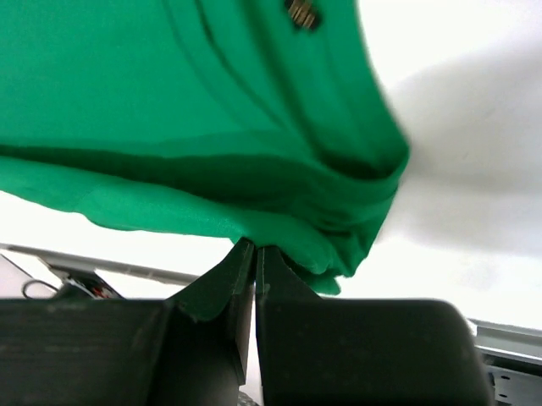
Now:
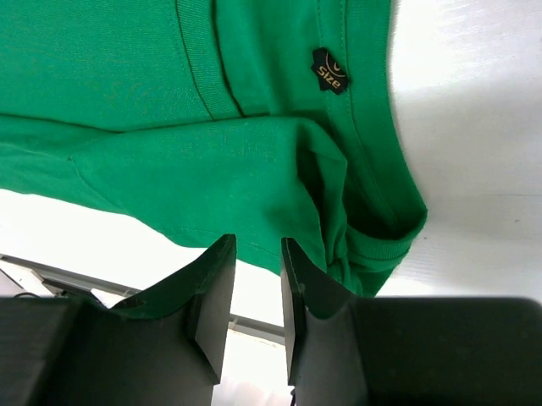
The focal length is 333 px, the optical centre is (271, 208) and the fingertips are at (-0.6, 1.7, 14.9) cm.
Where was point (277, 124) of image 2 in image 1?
[257, 70]
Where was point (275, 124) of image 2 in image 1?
[255, 70]
